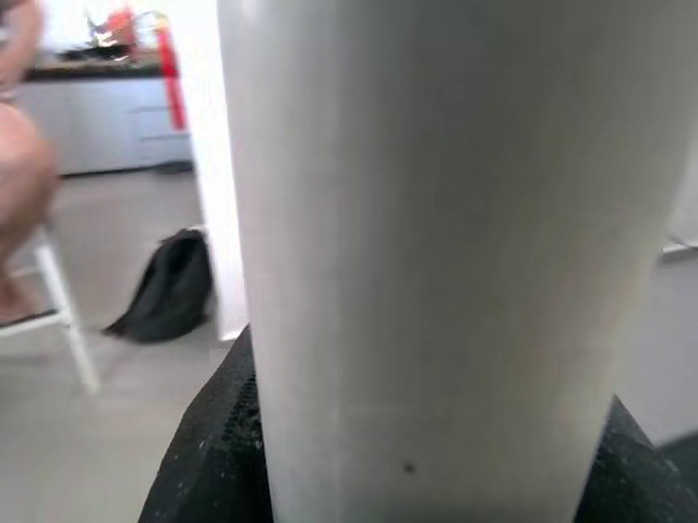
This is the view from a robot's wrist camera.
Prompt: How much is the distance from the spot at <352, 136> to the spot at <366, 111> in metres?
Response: 0.003 meters

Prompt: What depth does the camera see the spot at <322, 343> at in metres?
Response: 0.061 meters

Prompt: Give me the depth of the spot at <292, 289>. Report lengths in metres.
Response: 0.062 meters

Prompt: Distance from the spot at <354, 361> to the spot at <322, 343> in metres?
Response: 0.005 meters

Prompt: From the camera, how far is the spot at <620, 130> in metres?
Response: 0.052 meters

